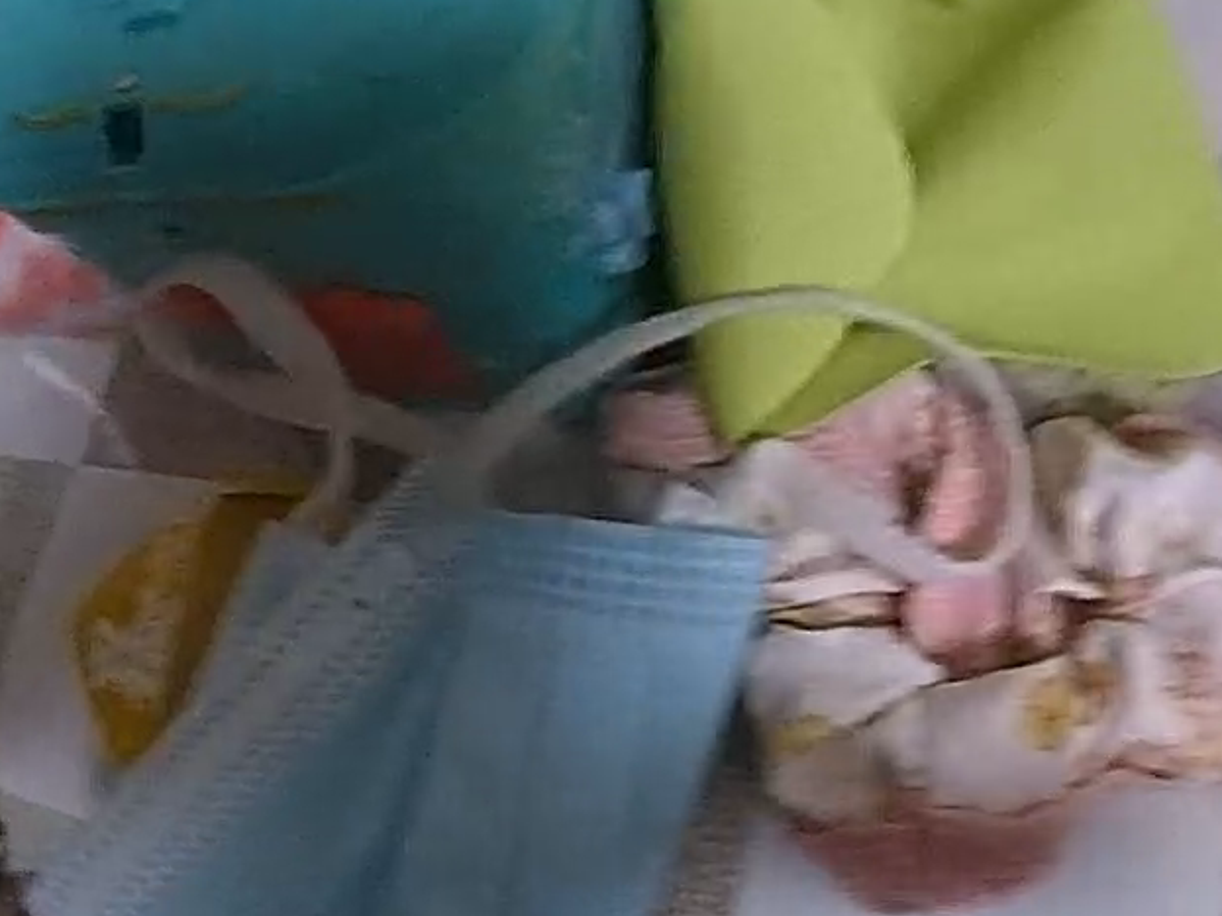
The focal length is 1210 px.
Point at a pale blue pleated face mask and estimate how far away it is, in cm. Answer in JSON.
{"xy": [361, 907], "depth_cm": 14.2}
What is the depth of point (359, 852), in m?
0.144
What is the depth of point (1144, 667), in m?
0.122
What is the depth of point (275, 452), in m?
0.202
